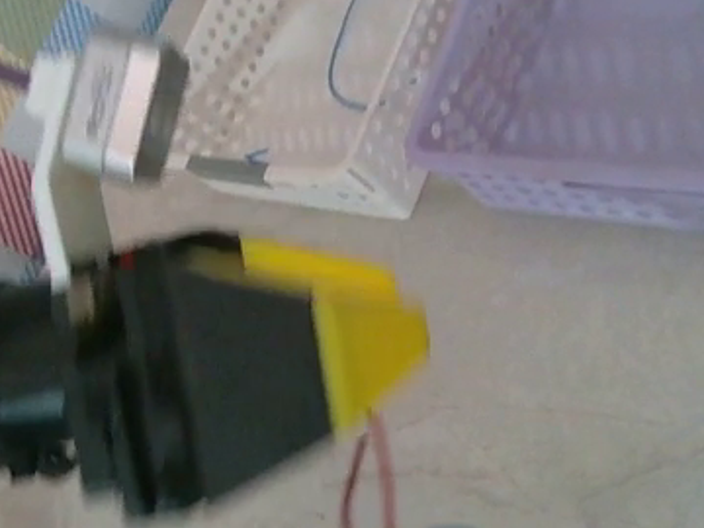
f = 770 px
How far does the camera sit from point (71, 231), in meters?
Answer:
0.218 m.
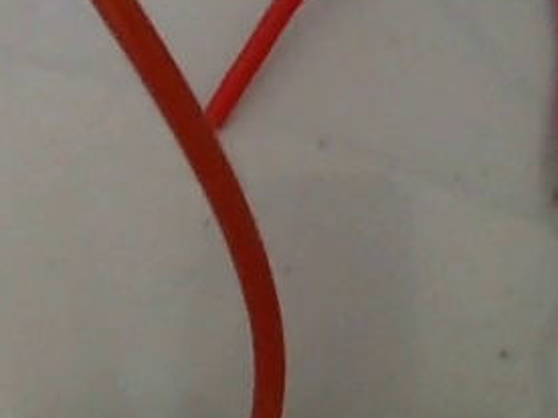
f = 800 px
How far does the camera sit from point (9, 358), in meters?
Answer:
0.099 m.
